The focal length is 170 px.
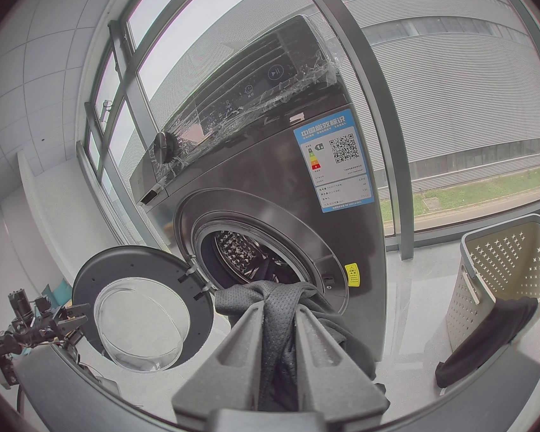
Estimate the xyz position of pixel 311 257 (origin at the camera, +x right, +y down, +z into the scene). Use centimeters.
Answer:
(7.0, 7.1, 27.1)

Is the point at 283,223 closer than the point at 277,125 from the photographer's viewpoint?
No

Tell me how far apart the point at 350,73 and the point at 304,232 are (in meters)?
0.760

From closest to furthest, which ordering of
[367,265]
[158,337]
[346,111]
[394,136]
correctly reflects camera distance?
[346,111]
[367,265]
[158,337]
[394,136]

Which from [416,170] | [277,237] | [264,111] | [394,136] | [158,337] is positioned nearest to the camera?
[264,111]

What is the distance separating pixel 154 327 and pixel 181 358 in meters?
0.157

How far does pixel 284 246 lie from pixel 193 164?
210mm

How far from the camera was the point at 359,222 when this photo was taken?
19.7cm

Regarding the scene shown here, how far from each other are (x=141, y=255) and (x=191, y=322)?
0.862ft

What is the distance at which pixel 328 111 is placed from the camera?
151 millimetres

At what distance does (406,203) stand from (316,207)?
2.090 ft

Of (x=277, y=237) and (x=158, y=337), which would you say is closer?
(x=277, y=237)

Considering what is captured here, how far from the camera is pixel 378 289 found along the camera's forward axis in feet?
0.762

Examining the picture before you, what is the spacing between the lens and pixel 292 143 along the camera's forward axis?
183mm

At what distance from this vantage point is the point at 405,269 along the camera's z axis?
0.642 meters

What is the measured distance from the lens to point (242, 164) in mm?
225

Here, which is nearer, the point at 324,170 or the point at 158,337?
the point at 324,170

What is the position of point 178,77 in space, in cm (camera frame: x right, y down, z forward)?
(-65.4, -98.3, 86.3)

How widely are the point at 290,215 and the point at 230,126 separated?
0.146 m

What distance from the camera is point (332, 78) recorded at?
128 millimetres

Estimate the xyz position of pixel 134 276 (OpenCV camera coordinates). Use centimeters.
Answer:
(-37.6, 16.5, 36.2)

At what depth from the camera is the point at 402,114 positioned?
511 mm

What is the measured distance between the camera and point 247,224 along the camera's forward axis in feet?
0.965
